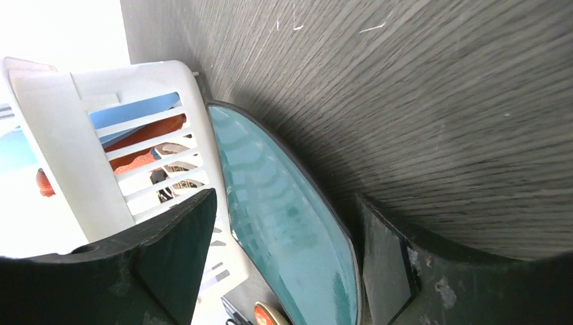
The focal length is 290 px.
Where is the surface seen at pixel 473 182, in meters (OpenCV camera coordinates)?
(0.062, 0.006, 0.097)

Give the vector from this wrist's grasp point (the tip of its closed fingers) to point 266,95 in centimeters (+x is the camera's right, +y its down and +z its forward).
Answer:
(-1.1, -6.2, 4.7)

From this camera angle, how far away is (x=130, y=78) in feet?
0.832

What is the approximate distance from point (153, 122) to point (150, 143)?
32 millimetres

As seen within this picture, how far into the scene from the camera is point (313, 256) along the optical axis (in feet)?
0.590

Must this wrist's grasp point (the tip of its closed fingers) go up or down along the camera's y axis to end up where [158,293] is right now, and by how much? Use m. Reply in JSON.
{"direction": "down", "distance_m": 0.020}

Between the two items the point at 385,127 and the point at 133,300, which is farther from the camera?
the point at 385,127

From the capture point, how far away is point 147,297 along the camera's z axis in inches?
3.05

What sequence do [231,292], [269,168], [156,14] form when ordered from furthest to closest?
[231,292] > [156,14] > [269,168]

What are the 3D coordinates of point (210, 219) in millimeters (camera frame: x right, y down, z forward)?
(-37, 26, 138)

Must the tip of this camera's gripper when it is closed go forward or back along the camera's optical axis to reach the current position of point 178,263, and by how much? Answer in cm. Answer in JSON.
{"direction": "back", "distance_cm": 5.1}

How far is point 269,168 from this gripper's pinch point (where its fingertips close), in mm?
47

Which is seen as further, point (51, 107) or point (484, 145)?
point (51, 107)

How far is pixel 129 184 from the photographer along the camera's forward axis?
0.252 m

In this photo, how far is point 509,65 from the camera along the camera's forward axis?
77mm

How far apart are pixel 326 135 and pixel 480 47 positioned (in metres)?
0.084

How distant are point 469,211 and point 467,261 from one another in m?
0.049

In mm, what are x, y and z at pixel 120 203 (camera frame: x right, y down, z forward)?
(-142, 34, 246)

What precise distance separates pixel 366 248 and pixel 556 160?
0.226 ft

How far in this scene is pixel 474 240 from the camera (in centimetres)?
10.4

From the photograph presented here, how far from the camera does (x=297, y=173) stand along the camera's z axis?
0.529 ft

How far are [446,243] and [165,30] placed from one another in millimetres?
388

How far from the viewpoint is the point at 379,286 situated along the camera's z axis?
0.337ft

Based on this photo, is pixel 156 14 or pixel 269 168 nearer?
pixel 269 168

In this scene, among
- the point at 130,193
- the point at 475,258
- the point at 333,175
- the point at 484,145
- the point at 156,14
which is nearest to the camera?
the point at 475,258

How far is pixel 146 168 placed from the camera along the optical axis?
0.841 feet

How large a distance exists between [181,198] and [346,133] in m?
0.187
